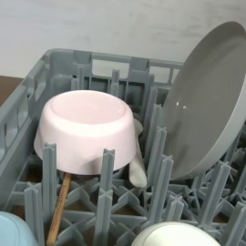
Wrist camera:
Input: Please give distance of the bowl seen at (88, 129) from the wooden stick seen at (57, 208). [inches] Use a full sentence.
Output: The direct distance between the bowl seen at (88, 129) and the wooden stick seen at (57, 208) works out to 3.3 inches.
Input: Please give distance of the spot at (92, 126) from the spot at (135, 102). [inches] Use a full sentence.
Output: The direct distance between the spot at (92, 126) and the spot at (135, 102) works out to 8.4 inches.
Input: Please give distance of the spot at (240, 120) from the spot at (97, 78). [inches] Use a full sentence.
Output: The direct distance between the spot at (240, 120) and the spot at (97, 78) works out to 11.5 inches.
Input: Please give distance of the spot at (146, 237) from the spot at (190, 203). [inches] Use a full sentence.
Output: The direct distance between the spot at (146, 237) and the spot at (190, 203) works out to 6.9 inches.
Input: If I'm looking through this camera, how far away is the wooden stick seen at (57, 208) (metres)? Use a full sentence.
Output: In this image, the depth of the wooden stick seen at (57, 208) is roughly 0.290 metres.
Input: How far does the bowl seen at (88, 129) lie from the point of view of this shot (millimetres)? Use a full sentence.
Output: In camera coordinates, the bowl seen at (88, 129) has a depth of 302 millimetres.
